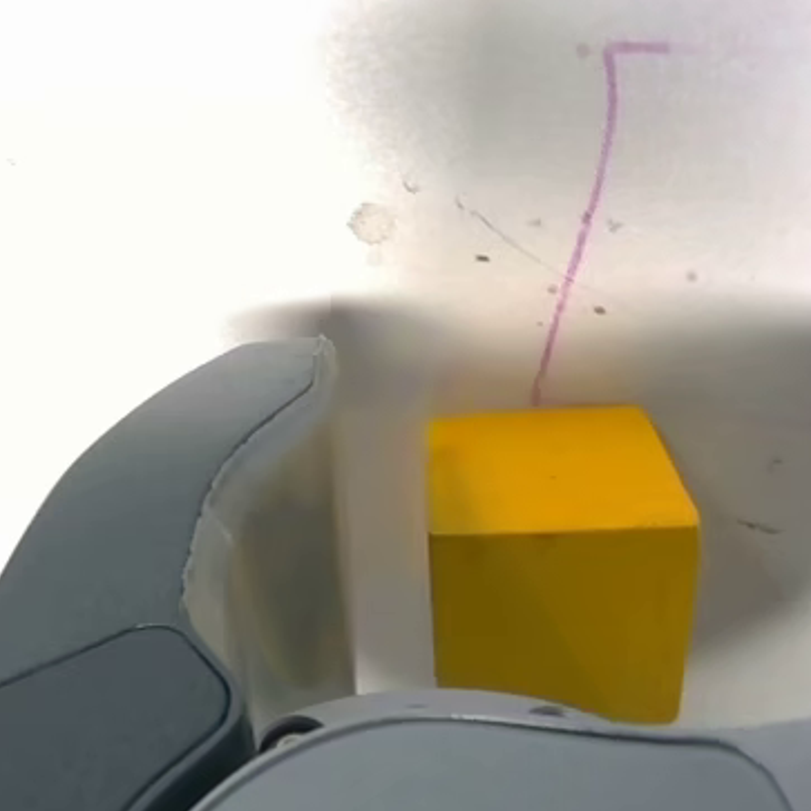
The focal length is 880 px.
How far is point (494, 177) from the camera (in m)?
0.14
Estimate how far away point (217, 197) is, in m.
0.15
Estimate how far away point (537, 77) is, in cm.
13.7
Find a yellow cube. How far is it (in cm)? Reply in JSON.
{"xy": [557, 584], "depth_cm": 13.0}
